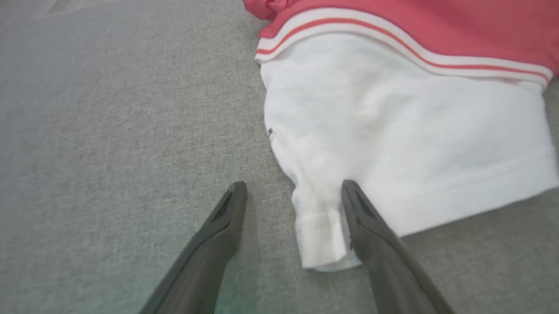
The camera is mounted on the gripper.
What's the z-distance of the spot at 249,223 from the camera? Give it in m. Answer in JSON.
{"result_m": 0.096}
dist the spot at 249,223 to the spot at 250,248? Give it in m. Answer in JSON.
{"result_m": 0.010}
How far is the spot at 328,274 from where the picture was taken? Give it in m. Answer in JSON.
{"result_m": 0.082}
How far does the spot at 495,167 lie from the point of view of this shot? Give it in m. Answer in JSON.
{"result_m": 0.087}
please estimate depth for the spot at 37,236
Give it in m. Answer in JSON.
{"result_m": 0.101}
